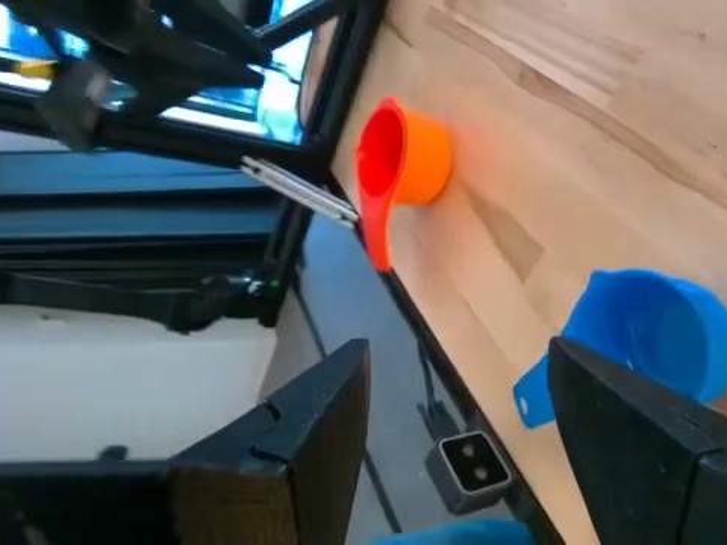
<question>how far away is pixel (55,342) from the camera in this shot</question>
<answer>~2.638 metres</answer>
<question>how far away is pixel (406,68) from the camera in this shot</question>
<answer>~0.499 metres</answer>
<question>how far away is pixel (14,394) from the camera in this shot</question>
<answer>~2.689 metres</answer>
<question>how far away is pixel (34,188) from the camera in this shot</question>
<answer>~2.300 metres</answer>
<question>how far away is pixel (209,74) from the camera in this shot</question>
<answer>~0.323 metres</answer>
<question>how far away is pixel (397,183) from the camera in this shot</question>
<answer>~0.403 metres</answer>
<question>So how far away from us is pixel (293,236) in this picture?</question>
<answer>~0.710 metres</answer>
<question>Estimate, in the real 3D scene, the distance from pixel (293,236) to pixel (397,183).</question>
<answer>~0.332 metres</answer>
